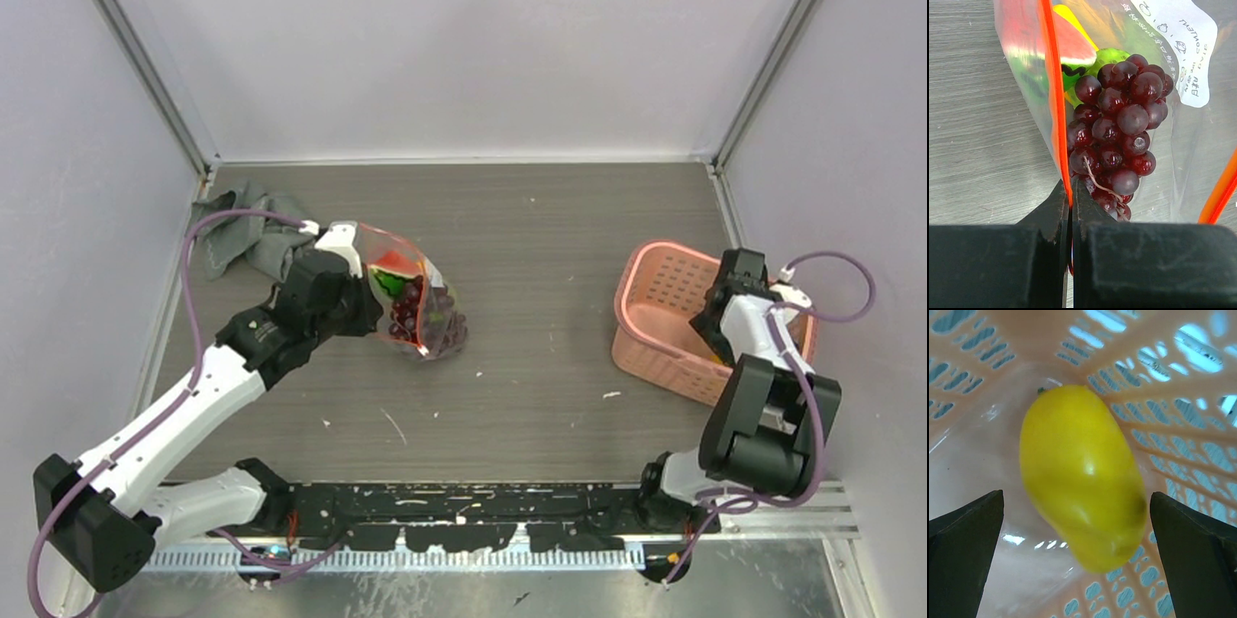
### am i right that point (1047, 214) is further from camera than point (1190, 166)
no

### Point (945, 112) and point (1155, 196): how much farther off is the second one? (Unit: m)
0.09

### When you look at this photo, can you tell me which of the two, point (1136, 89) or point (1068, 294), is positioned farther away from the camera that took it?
point (1068, 294)

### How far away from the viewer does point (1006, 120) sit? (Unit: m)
0.31

